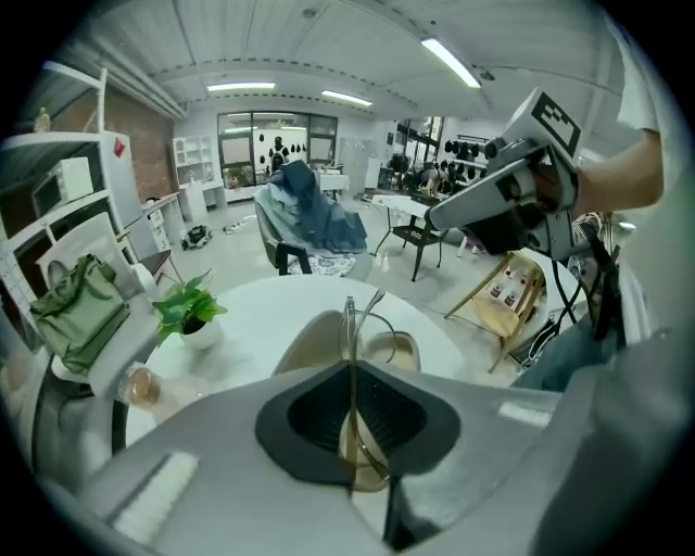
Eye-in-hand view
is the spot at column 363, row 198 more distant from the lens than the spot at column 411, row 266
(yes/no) Yes.
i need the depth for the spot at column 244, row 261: 5.0 ft.
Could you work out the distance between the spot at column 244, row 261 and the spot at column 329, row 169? 6.3 ft.
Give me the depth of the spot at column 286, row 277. 1.1 ft.
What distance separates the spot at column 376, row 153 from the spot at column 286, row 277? 16.9 ft.
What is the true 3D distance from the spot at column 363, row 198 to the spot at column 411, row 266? 10.7 ft.
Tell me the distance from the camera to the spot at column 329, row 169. 7.7 ft.
